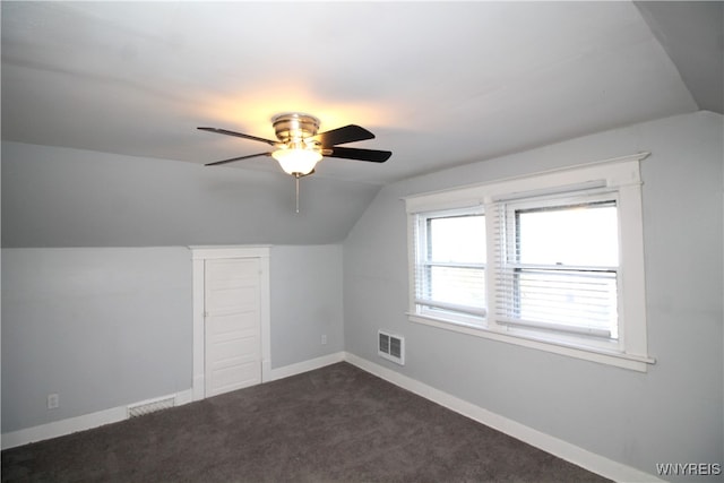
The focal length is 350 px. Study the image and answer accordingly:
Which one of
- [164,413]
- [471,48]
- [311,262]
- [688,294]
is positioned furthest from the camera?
[311,262]

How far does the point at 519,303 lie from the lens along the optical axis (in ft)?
9.71

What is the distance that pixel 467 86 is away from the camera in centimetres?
166

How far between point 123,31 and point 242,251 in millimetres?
3124

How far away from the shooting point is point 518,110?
197 centimetres

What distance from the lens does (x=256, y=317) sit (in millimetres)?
4234

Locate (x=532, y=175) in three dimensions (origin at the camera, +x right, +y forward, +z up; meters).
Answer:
(1.35, 2.77, 0.52)

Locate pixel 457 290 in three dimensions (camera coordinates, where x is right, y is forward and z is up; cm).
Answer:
(95, 348, -49)

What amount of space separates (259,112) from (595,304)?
8.48 feet

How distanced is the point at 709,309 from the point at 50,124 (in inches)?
156

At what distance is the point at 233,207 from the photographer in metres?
3.57

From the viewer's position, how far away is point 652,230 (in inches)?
87.2

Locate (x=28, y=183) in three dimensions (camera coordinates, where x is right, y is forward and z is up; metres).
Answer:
(-2.44, 2.56, 0.42)

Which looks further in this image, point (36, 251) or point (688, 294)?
point (36, 251)

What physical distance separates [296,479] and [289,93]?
2526 mm

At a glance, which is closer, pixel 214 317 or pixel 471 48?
pixel 471 48

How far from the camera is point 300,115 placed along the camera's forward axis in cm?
192

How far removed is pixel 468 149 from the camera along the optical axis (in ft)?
9.08

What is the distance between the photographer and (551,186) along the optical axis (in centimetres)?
266

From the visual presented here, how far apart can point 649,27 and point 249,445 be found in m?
3.52

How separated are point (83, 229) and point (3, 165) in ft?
2.56

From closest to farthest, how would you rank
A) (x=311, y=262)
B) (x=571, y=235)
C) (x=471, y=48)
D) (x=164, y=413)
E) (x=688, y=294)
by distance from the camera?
(x=471, y=48) → (x=688, y=294) → (x=571, y=235) → (x=164, y=413) → (x=311, y=262)
